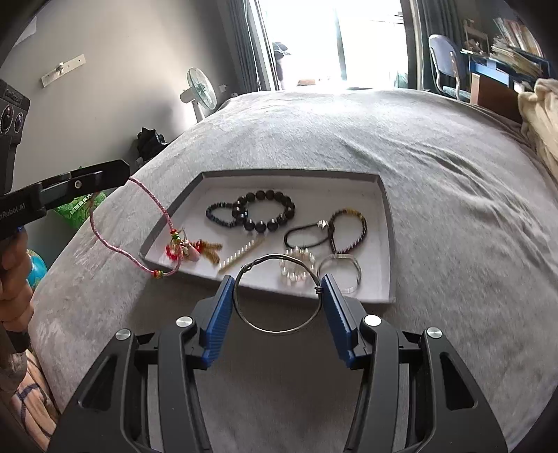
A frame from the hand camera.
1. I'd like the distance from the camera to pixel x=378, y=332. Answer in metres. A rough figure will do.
0.07
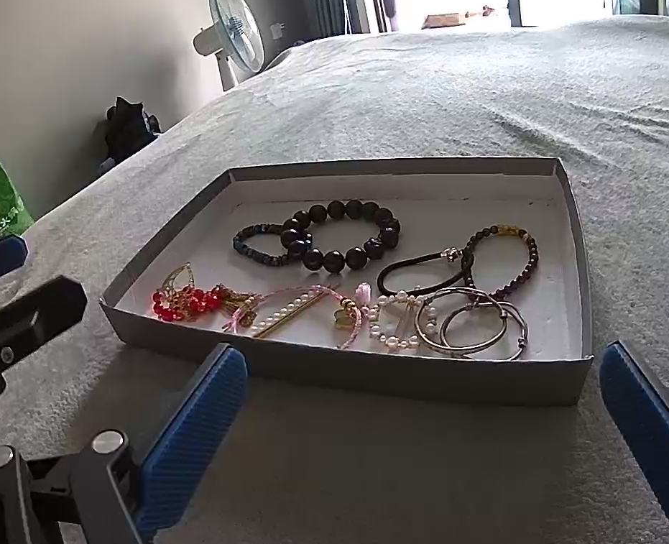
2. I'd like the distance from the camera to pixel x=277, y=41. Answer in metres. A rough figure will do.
2.24
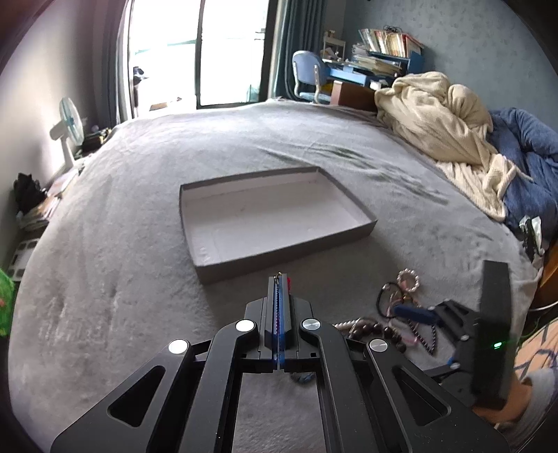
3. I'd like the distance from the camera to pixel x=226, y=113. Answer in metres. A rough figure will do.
0.83
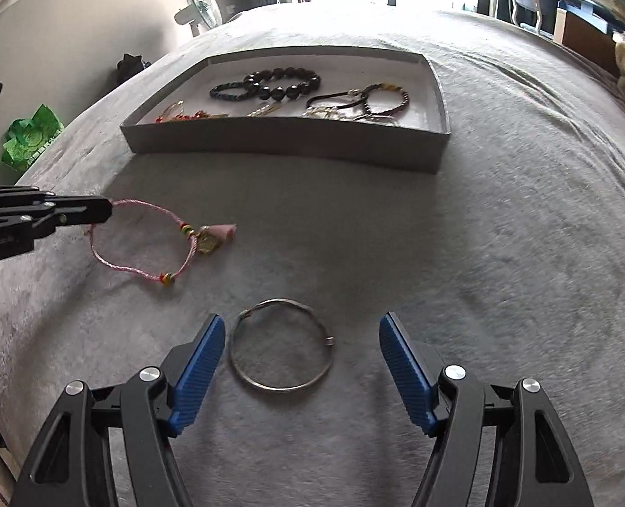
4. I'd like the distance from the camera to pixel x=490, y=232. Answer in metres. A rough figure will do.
0.15
